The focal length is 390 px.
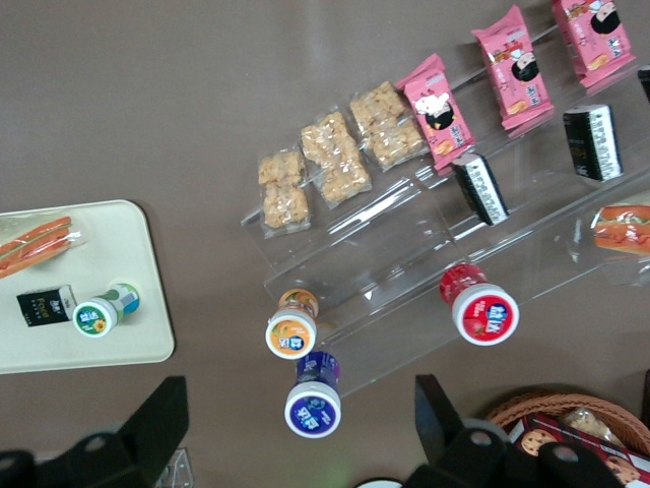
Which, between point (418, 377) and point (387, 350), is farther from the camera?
point (387, 350)

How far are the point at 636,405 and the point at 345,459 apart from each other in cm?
46.9

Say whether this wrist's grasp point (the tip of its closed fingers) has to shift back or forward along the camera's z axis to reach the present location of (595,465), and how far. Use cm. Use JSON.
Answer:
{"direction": "back", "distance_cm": 6.9}

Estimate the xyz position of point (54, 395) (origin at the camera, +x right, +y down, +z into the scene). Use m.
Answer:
(-0.473, 0.260, 0.666)

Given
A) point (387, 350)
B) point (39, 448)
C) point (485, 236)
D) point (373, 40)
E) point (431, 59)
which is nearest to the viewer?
point (431, 59)

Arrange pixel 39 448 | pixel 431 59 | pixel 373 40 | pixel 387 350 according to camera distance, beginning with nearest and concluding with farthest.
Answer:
pixel 431 59
pixel 373 40
pixel 387 350
pixel 39 448

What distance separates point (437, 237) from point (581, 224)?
180mm

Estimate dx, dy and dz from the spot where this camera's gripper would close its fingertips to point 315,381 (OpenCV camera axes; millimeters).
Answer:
(-4, 84, 237)

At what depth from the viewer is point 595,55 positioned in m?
0.436

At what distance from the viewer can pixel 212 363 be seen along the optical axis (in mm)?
632

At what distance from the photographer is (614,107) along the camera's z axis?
0.500 metres

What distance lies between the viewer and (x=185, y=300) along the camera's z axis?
608 millimetres

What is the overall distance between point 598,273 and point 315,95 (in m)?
0.475

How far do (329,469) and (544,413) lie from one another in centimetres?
36.1

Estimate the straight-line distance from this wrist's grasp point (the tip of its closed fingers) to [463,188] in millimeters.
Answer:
336

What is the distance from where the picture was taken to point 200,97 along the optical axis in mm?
532

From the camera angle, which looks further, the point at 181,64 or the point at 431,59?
the point at 181,64

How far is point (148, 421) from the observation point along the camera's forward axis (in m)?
0.109

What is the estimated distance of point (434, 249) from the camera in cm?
56.1

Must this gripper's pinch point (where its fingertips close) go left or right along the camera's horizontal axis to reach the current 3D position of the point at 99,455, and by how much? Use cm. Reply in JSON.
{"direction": "left", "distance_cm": 4.5}

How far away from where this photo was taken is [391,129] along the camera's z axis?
19.29 inches

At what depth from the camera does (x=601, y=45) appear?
433 mm

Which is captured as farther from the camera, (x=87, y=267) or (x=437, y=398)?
(x=87, y=267)

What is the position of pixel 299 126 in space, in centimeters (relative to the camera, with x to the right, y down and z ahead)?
(-4.2, -16.1, 53.4)

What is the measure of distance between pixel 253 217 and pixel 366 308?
0.699 feet

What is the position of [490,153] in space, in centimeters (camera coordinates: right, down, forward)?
(21.7, -12.4, 52.7)

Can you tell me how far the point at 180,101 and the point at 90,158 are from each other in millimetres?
160
